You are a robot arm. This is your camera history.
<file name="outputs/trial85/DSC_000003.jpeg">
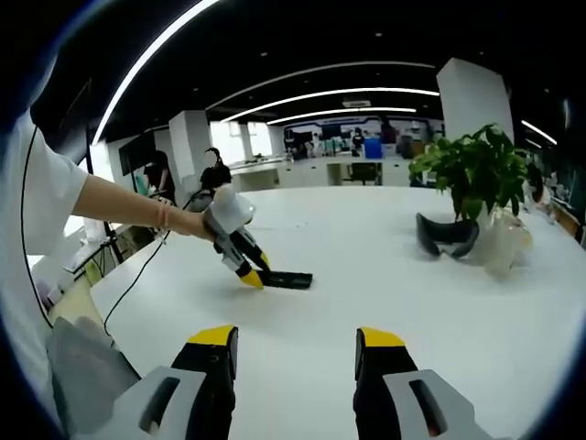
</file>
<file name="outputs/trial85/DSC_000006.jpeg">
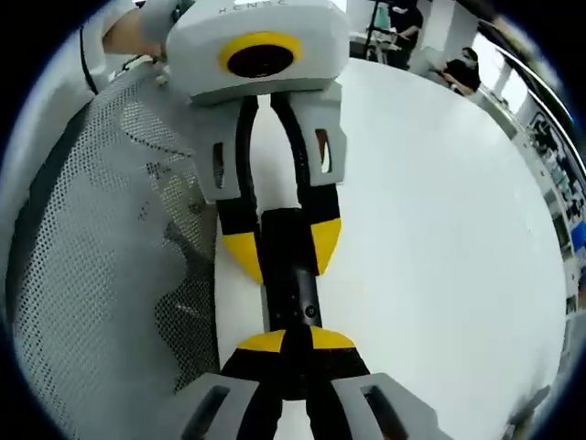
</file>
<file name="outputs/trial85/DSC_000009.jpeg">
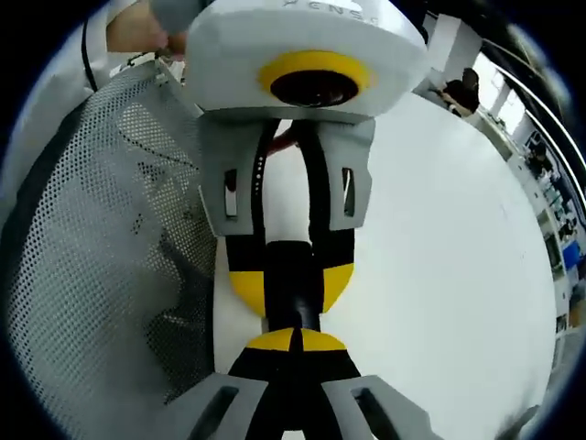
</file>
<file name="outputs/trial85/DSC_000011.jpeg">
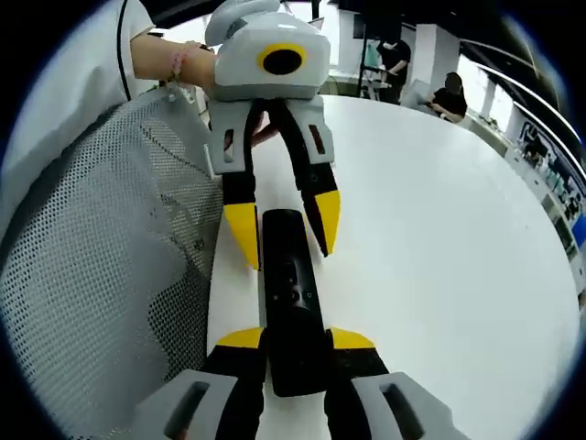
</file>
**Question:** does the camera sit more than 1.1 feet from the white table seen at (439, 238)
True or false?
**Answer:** false

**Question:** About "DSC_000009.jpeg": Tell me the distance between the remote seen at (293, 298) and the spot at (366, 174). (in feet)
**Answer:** 0.3

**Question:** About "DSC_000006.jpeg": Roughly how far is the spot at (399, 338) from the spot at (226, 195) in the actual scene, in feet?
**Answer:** 0.6

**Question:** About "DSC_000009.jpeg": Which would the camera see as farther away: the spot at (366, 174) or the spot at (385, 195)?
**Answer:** spot at (385, 195)

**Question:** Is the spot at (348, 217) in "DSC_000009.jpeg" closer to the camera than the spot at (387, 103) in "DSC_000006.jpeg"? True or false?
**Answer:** true

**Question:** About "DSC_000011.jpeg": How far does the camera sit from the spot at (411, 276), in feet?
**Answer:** 0.5

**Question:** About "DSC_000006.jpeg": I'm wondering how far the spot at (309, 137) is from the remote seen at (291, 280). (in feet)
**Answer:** 0.3

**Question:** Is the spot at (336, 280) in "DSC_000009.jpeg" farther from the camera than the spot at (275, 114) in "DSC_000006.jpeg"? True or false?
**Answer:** false

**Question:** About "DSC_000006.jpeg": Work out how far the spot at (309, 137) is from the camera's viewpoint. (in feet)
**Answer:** 0.3

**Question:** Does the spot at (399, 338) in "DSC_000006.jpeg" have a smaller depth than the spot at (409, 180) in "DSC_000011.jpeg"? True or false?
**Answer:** true

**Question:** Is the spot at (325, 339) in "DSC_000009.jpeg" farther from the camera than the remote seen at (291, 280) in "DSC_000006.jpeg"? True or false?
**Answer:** false

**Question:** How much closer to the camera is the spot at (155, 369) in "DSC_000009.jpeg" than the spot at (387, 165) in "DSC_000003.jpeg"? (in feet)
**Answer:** 6.9

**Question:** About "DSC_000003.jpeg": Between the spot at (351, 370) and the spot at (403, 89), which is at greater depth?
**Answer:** spot at (403, 89)

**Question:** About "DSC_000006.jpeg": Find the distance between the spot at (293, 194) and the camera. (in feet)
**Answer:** 0.6

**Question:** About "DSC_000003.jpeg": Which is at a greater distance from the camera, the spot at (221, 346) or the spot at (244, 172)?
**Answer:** spot at (244, 172)

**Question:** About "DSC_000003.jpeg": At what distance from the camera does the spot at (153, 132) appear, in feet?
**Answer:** 4.4

